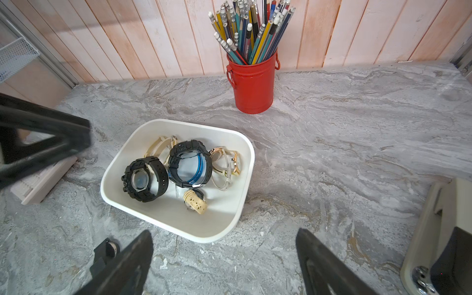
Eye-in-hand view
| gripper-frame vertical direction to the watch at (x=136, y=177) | down |
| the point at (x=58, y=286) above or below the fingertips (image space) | below |
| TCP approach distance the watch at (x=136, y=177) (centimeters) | 17.8 |
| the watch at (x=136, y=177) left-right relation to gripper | left |
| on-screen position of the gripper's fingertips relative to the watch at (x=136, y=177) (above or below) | below |
